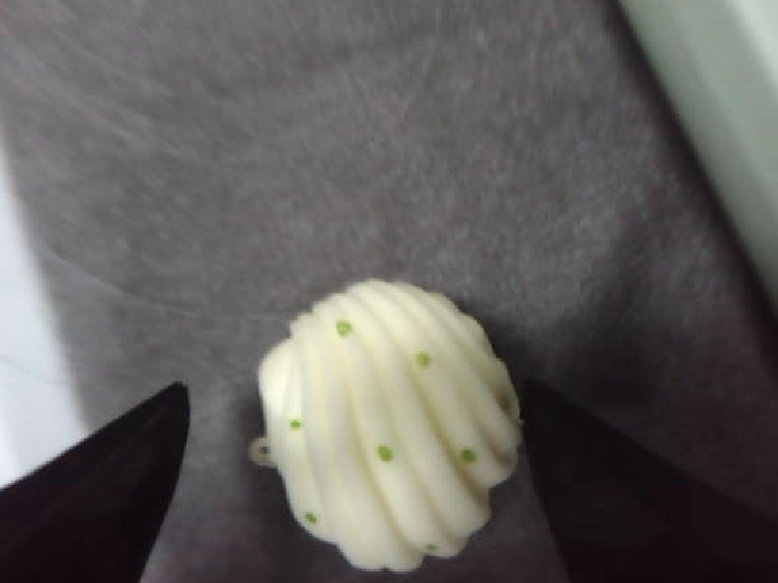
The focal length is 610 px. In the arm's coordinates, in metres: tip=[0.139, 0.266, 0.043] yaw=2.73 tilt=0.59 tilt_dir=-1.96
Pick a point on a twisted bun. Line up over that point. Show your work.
Twisted bun: pixel (385, 441)
Spot straight below the gripper: (360, 402)
Error right in the image ≈ 0.004 m
Error up in the image ≈ -0.006 m
Image right, in the arm's axes = (cos(yaw), sin(yaw)) = (cos(2.73), sin(2.73)) = (-0.916, 0.400)
Image up, in the arm's axes = (-sin(yaw), cos(yaw)) = (-0.400, -0.916)
Move = error right × image right + error up × image up = 0.004 × (-0.916, 0.400) + (-0.006) × (-0.400, -0.916) = (-0.001, 0.007) m
Goal = tip + move = (0.139, 0.266) + (-0.001, 0.007) = (0.138, 0.273) m
Distance to move = √((-0.001)² + 0.007²) = 0.007 m
Lined up before moving (within 0.02 m)? 0.007 < 0.02, so yes
